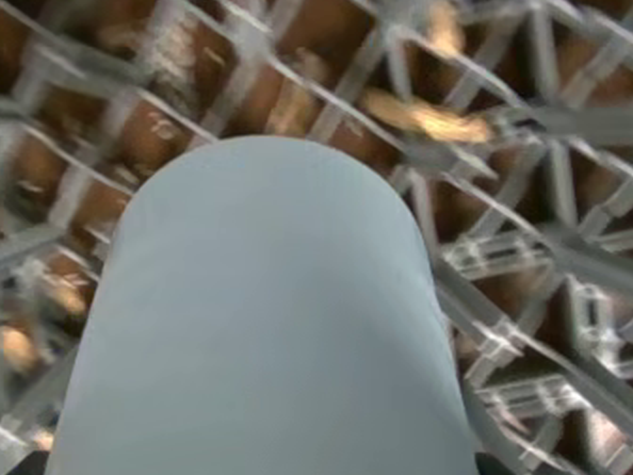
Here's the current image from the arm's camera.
<question>How far back from the lens is pixel <460, 468>? No need to be exact.</question>
<answer>Pixel <460, 468> sits 8 centimetres from the camera.</answer>
<question>Where along the depth axis is pixel <179, 304>, counting from the camera? No need to be exact.</question>
<answer>The depth of pixel <179, 304> is 9 centimetres.</answer>
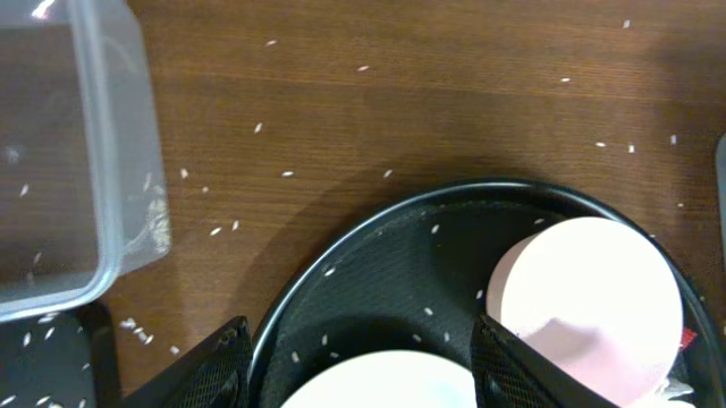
<question>How far back from the lens is pixel <290, 311>? No need to be exact.</question>
<answer>Pixel <290, 311> sits 24 centimetres from the camera.</answer>
<question>Where along the depth axis is pixel <140, 177>, counting from the camera? No need to be exact.</question>
<answer>The depth of pixel <140, 177> is 22 centimetres.</answer>
